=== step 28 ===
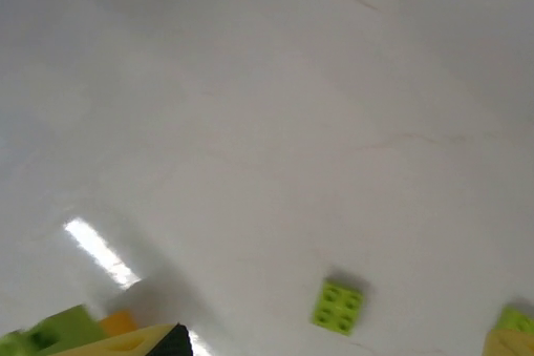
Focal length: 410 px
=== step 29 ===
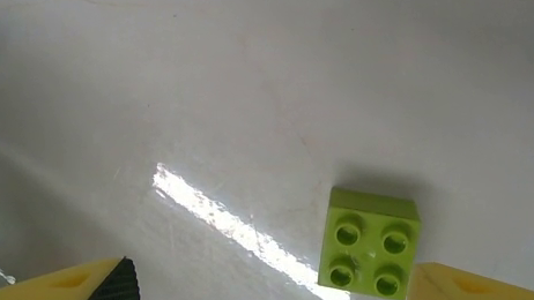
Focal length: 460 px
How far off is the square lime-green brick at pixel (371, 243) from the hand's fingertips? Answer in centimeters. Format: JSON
{"value_cm": 7.5}
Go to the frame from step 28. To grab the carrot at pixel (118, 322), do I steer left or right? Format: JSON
{"value": "left"}
